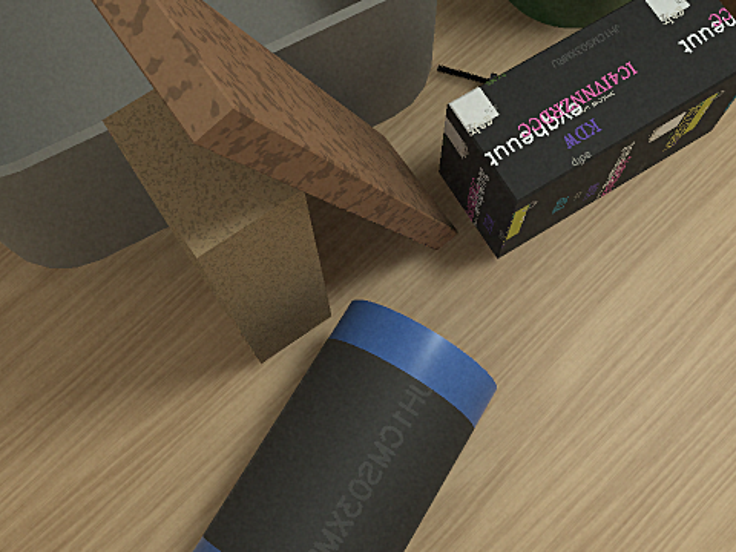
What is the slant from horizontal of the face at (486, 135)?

0 deg

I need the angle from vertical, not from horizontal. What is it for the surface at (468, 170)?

0 deg

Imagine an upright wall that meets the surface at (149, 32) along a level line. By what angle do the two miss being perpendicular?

20 deg

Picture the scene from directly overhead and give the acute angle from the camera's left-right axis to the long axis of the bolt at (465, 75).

17 deg

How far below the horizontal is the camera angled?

73 deg

